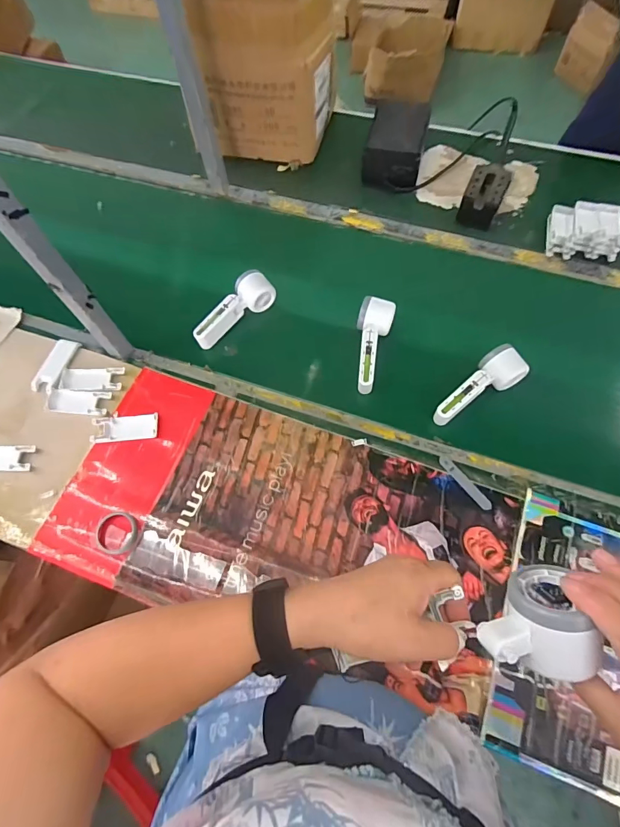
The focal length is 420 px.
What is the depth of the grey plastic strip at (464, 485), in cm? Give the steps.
Opposite edges: (439, 456), (491, 510)
True size: about 10.8 cm
Size in the image = sqrt((491 - 439)^2 + (510 - 456)^2) = 75 px
Distance from the camera = focal length * true size / size in the image = 420 * 10.8 / 75 = 60.5 cm
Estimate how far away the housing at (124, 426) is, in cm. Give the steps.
Opposite edges: (90, 437), (157, 432)
True size: about 10.8 cm
Size in the image = sqrt((157 - 90)^2 + (437 - 432)^2) = 67 px
Distance from the camera = focal length * true size / size in the image = 420 * 10.8 / 67 = 67.7 cm
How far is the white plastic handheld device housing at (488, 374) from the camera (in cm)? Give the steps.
Opposite edges: (433, 421), (524, 359)
True size: about 17.3 cm
Size in the image = sqrt((524 - 433)^2 + (421 - 359)^2) = 110 px
Distance from the camera = focal length * true size / size in the image = 420 * 17.3 / 110 = 66.1 cm
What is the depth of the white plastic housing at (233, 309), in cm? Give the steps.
Opposite edges: (192, 335), (270, 282)
True size: about 16.7 cm
Size in the image = sqrt((270 - 192)^2 + (335 - 282)^2) = 94 px
Distance from the camera = focal length * true size / size in the image = 420 * 16.7 / 94 = 74.6 cm
